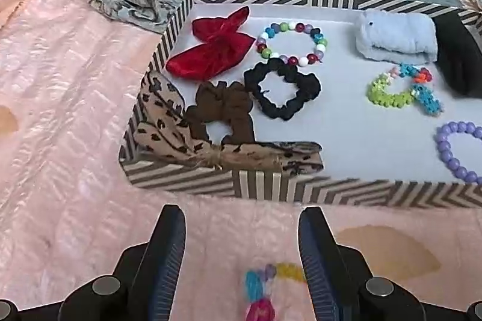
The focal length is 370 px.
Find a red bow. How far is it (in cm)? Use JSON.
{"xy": [212, 50], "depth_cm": 32.5}
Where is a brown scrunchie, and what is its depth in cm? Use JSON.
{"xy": [224, 110], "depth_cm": 28.7}
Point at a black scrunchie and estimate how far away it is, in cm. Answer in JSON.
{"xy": [284, 87], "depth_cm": 32.1}
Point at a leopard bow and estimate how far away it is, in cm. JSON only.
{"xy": [185, 140], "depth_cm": 25.4}
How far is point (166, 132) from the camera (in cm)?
25.2
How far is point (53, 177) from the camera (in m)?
0.250
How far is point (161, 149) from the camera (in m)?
0.249
